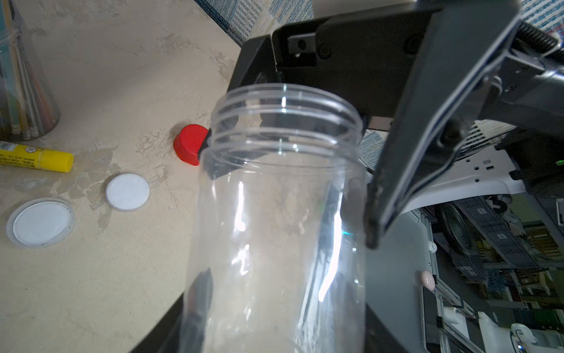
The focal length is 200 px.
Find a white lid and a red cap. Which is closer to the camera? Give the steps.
White lid: pixel (127, 193), depth ≈ 29.0 cm
Red cap: pixel (190, 143), depth ≈ 35.7 cm
Compare the depths: 29.0 < 35.7
Answer: white lid
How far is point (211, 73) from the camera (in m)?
0.477
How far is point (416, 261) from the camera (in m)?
0.669
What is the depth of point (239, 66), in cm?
11.0
